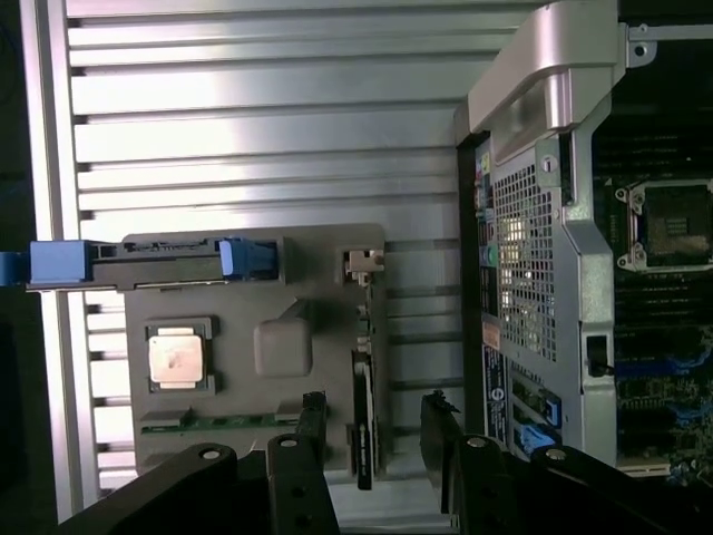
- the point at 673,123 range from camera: 352 mm
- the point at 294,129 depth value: 368 mm
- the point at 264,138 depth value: 368 mm
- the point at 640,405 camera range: 362 mm
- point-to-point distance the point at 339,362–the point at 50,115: 320 mm
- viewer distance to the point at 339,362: 371 mm
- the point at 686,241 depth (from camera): 357 mm
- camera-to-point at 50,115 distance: 365 mm
